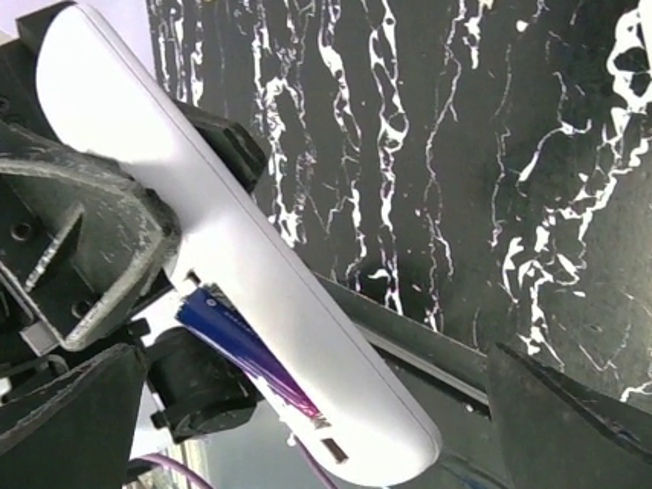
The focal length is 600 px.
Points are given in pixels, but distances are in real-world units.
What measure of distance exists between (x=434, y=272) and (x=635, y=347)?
0.138 meters

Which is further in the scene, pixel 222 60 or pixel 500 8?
pixel 222 60

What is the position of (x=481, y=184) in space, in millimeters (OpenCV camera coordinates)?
(91, -35, 354)

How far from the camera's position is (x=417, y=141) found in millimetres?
387

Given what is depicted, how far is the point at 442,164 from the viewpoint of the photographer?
375mm

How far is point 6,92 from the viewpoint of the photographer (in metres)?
0.202

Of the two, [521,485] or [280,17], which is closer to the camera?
[521,485]

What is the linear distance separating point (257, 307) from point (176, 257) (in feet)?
0.088

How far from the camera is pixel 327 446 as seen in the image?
0.495 feet

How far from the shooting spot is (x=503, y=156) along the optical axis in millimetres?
338

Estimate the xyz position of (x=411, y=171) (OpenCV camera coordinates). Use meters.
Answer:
(0.056, -0.047, 0.397)

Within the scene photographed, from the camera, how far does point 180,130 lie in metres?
0.142

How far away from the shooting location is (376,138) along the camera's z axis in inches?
16.42

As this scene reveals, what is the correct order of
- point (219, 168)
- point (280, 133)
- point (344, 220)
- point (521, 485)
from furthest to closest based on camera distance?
1. point (280, 133)
2. point (344, 220)
3. point (219, 168)
4. point (521, 485)

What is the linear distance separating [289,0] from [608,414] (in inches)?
16.82

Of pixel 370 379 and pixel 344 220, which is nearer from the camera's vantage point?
pixel 370 379

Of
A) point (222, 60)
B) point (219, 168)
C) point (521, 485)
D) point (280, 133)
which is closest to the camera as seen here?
point (521, 485)

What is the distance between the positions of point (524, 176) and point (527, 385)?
23.2 centimetres

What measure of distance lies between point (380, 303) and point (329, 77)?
171 mm

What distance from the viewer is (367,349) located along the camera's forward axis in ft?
0.463

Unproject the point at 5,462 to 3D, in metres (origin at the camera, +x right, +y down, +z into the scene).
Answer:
(-0.045, 0.030, 0.081)

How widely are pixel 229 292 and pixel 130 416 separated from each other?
0.036 m

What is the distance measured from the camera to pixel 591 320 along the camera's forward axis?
0.315 m
